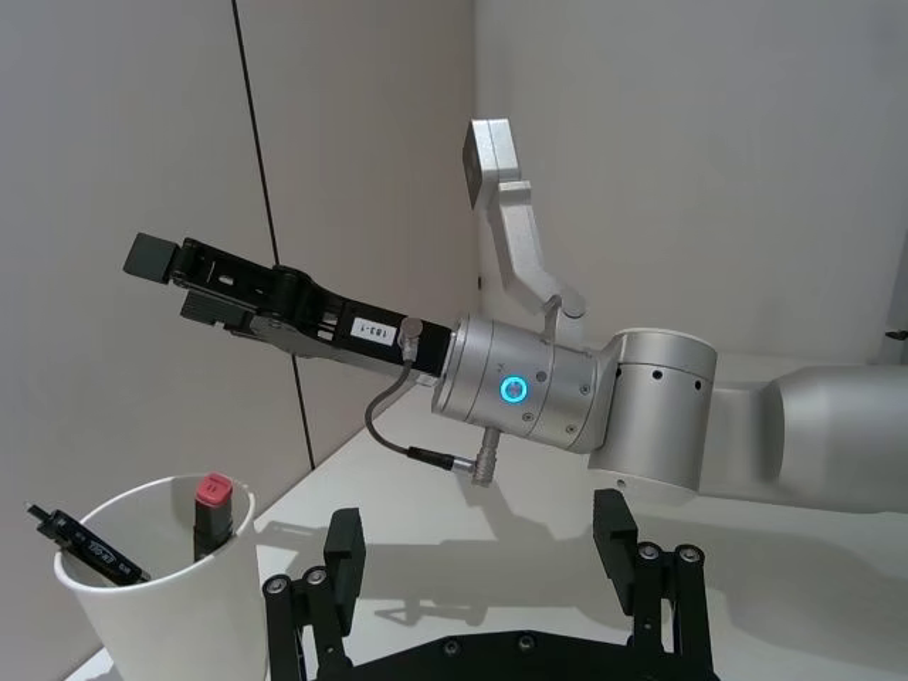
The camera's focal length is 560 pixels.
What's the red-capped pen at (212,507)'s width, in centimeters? Around 1.5 cm.
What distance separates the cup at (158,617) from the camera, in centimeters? Around 24.2 cm.
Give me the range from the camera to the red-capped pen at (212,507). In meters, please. Around 0.236 m.
